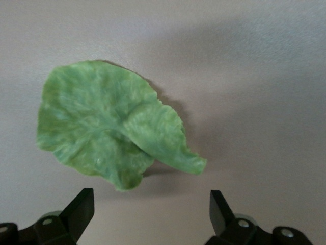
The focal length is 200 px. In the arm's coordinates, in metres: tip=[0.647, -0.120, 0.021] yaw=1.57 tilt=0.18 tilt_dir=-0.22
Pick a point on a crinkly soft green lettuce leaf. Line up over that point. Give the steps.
Crinkly soft green lettuce leaf: pixel (112, 123)
Where the gripper would land: (155, 181)
Error right in the picture ≈ -0.033 m
Error up in the picture ≈ 0.060 m
Picture right, in the arm's axes = (cos(yaw), sin(yaw)) = (cos(1.57), sin(1.57)) = (0.001, 1.000)
Picture up, in the arm's axes = (-sin(yaw), cos(yaw)) = (-1.000, 0.001)
Move = error right × picture right + error up × picture up = -0.033 × (0.001, 1.000) + 0.060 × (-1.000, 0.001) = (-0.060, -0.033) m
Goal = tip + move = (0.647, -0.120) + (-0.060, -0.033) = (0.587, -0.153) m
Distance to move = √((-0.060)² + (-0.033)²) = 0.068 m
Already lined up (within 0.02 m)? 0.068 ≥ 0.02, so no
